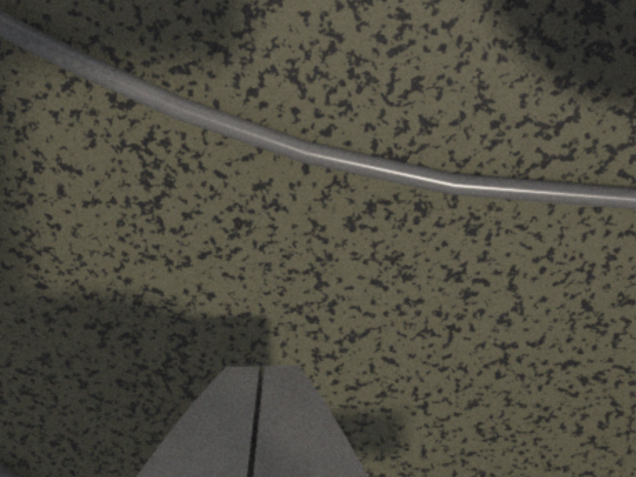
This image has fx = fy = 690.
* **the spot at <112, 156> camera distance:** 13.9 centimetres.
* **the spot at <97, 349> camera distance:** 16.7 centimetres.
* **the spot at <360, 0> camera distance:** 12.2 centimetres.
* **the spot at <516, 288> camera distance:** 15.4 centimetres.
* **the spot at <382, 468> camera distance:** 18.7 centimetres.
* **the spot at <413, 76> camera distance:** 12.9 centimetres.
